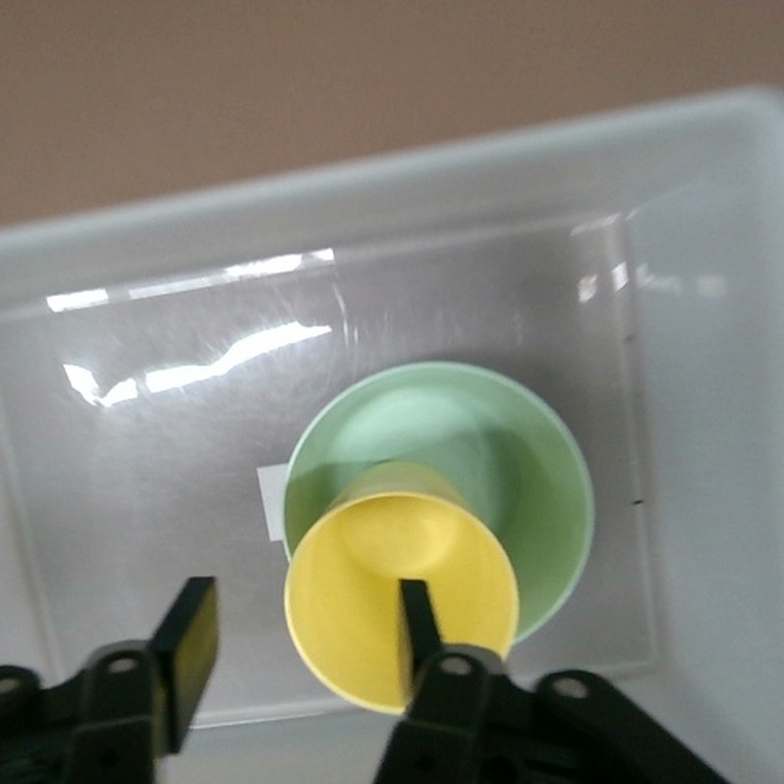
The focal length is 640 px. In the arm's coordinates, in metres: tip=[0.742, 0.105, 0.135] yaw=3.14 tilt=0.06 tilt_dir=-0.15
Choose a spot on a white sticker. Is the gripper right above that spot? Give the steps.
White sticker: at (271, 474)
Where the gripper would land: (336, 522)
Error right in the image ≈ -0.031 m
Error up in the image ≈ 0.018 m
Image right, in the arm's axes = (cos(yaw), sin(yaw)) = (cos(3.14), sin(3.14)) = (-1.000, 0.002)
Image up, in the arm's axes = (-sin(yaw), cos(yaw)) = (-0.002, -1.000)
Move = error right × image right + error up × image up = -0.031 × (-1.000, 0.002) + 0.018 × (-0.002, -1.000) = (0.031, -0.018) m
New position = tip + move = (0.742, 0.105) + (0.031, -0.018) = (0.773, 0.087) m
Distance to move = √(0.031² + (-0.018)²) = 0.036 m
Lined up (within 0.02 m)? 0.036 ≥ 0.02, so no
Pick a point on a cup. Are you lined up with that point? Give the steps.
Cup: at (399, 523)
Where the gripper would land: (336, 522)
Error right in the image ≈ 0.027 m
Error up in the image ≈ -0.004 m
Image right, in the arm's axes = (cos(yaw), sin(yaw)) = (cos(3.14), sin(3.14)) = (-1.000, 0.002)
Image up, in the arm's axes = (-sin(yaw), cos(yaw)) = (-0.002, -1.000)
Move = error right × image right + error up × image up = 0.027 × (-1.000, 0.002) + (-0.004) × (-0.002, -1.000) = (-0.027, 0.004) m
New position = tip + move = (0.742, 0.105) + (-0.027, 0.004) = (0.715, 0.109) m
Distance to move = √((-0.027)² + 0.004²) = 0.027 m
Lined up (within 0.02 m)? 0.027 ≥ 0.02, so no
